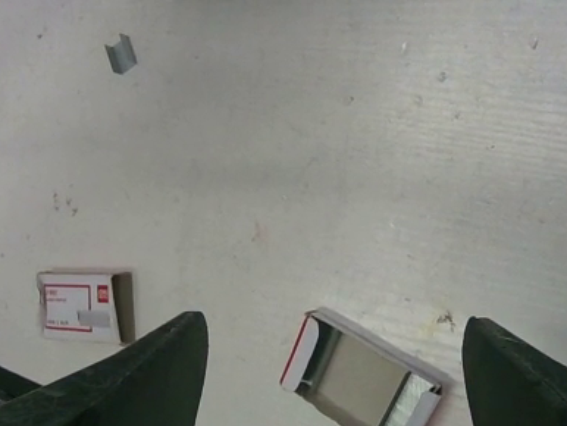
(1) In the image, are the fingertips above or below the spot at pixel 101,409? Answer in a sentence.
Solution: In the image, the fingertips are above the spot at pixel 101,409.
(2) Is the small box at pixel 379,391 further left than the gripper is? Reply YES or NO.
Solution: NO
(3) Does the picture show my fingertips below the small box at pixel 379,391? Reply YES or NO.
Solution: NO.
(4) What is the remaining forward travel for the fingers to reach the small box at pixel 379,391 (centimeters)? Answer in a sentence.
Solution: Depth-wise, along the approach, the small box at pixel 379,391 lies in front of the fingers by 3.7 cm.
